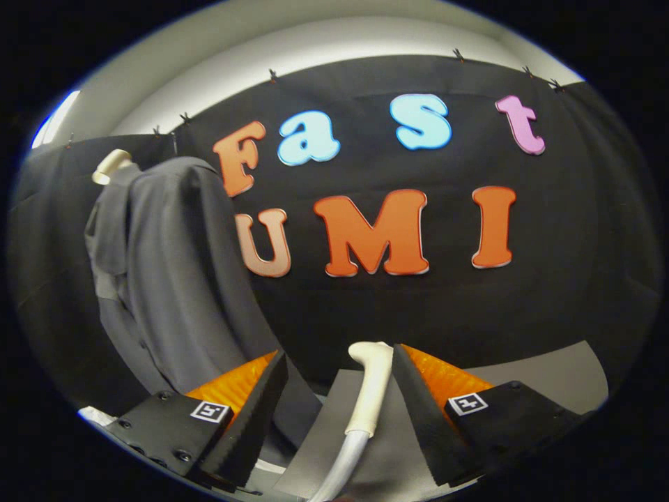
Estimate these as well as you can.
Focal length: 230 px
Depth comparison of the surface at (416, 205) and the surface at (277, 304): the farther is the surface at (277, 304).
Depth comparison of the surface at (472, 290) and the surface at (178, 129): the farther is the surface at (178, 129).
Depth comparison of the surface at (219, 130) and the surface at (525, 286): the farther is the surface at (219, 130).
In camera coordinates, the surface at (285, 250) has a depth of 0.969m.
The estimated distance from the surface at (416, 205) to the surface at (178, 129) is 1.427m.
